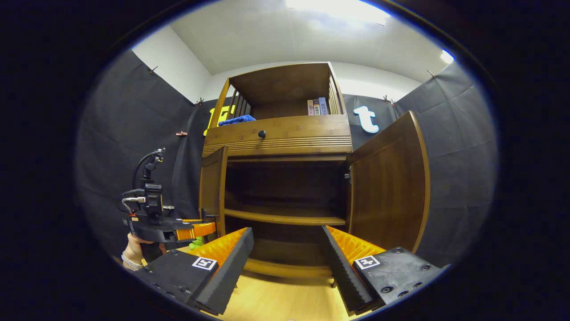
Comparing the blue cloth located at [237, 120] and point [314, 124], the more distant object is the blue cloth located at [237, 120].
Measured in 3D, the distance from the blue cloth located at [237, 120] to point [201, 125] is 78cm.
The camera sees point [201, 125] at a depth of 109cm.
